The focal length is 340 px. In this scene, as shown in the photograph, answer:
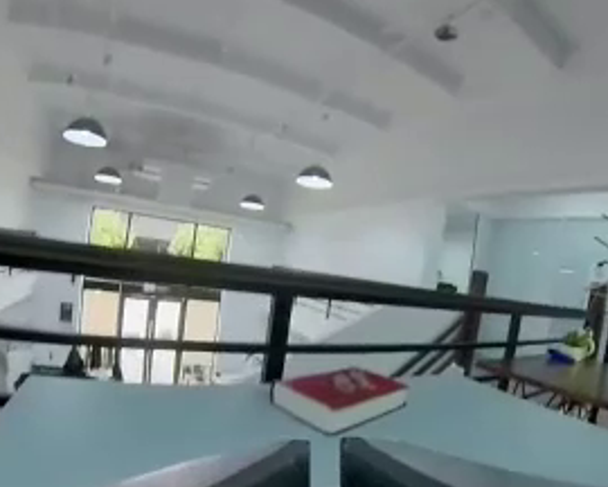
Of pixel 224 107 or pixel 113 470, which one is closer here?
pixel 113 470

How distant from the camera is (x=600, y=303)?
6.357 feet

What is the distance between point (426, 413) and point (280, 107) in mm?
5341

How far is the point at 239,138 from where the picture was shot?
20.552ft

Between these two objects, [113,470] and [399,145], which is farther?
[399,145]

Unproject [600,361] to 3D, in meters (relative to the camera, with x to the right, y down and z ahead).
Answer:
(1.755, 0.666, 1.519)

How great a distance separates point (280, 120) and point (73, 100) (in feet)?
11.100

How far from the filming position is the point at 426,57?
3852mm

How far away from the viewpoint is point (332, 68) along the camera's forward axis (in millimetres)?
4420

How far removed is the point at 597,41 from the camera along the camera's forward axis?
2.520 m

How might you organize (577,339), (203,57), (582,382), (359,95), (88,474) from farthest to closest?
(359,95) > (203,57) > (577,339) > (582,382) > (88,474)

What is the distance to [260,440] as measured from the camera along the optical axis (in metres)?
0.498

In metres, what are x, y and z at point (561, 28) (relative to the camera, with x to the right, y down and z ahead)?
(2.496, -2.227, 2.596)

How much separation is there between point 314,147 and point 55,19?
4472mm

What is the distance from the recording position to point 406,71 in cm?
416.4

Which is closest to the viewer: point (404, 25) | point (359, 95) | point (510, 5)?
point (510, 5)

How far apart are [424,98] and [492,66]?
1.217m

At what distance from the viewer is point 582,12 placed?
228.6 centimetres

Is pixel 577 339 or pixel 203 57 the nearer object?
pixel 577 339

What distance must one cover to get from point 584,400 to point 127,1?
5.009 m

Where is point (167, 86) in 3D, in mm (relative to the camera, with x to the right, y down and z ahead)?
(-2061, -2390, 4839)

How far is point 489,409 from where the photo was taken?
719mm

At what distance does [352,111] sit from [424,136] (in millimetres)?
1170
